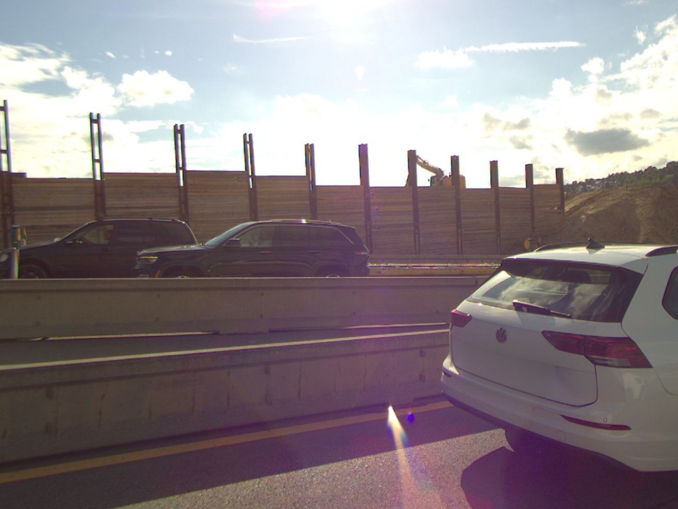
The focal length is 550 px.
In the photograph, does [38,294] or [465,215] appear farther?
[465,215]

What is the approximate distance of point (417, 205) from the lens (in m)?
29.9

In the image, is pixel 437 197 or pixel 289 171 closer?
pixel 289 171

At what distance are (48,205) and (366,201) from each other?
14.2 meters

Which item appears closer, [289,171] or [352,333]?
[352,333]

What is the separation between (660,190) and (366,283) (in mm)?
36087

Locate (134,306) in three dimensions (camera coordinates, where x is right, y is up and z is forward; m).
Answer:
(-2.89, -0.70, 8.04)

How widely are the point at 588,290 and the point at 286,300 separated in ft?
20.4

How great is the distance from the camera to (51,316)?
7761 millimetres

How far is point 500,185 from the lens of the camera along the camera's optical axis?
33.1 meters

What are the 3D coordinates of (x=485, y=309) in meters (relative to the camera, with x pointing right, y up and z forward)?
(0.83, -0.30, 3.04)

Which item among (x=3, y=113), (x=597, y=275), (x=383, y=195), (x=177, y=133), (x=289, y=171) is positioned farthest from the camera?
(x=383, y=195)

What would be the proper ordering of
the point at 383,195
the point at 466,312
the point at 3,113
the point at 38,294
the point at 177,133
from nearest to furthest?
the point at 466,312 < the point at 38,294 < the point at 3,113 < the point at 177,133 < the point at 383,195

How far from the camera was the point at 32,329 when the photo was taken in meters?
7.63

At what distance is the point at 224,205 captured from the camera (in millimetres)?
24725

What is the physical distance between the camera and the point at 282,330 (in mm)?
8440

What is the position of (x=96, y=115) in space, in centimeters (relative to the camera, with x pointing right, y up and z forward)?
(-951, 528, 2219)

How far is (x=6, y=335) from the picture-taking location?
7.68 m

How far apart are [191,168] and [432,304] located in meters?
22.0

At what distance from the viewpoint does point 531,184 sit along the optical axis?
113ft

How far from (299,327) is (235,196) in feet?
56.4

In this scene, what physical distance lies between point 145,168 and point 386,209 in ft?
39.6

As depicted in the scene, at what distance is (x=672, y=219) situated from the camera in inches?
1323
